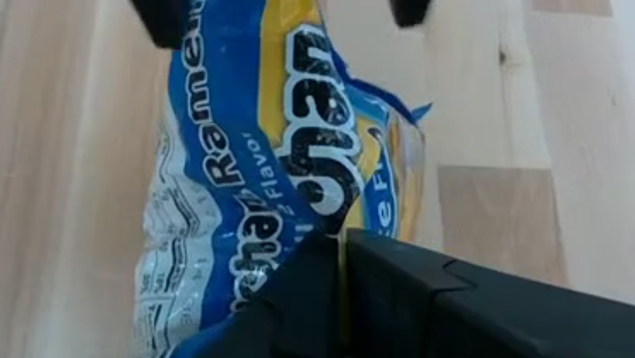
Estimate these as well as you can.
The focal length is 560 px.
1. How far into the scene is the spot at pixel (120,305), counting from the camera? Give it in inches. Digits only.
6.9
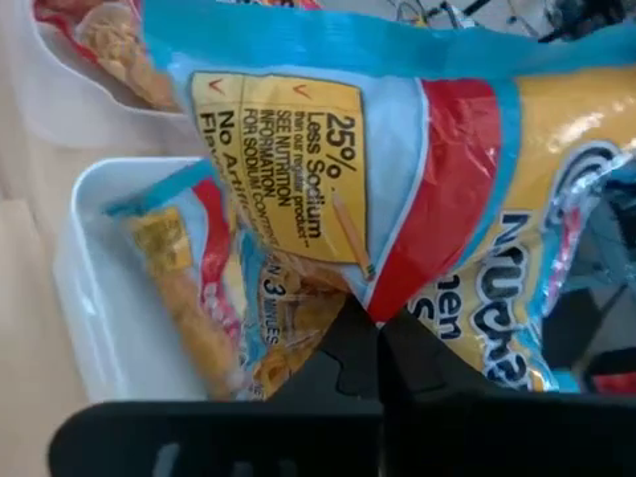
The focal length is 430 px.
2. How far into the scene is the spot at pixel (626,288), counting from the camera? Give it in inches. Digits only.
116.3
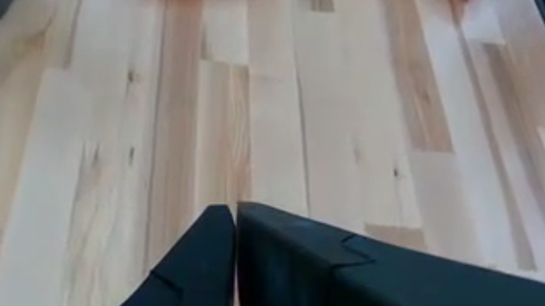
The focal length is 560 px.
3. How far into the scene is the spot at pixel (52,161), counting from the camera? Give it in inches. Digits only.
16.0
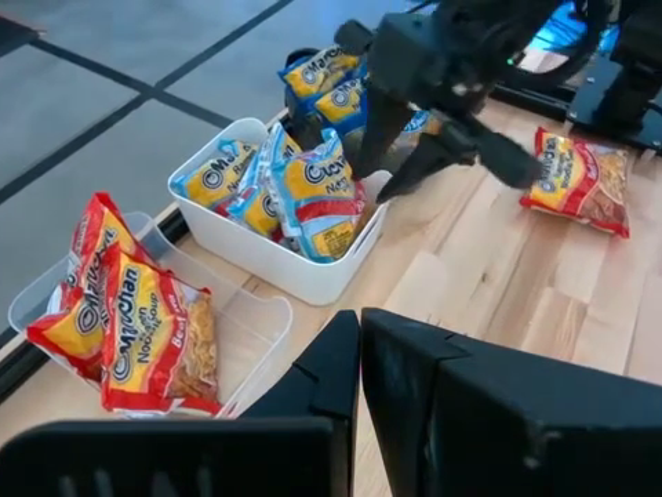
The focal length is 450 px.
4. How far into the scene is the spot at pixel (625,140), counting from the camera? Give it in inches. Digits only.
24.0
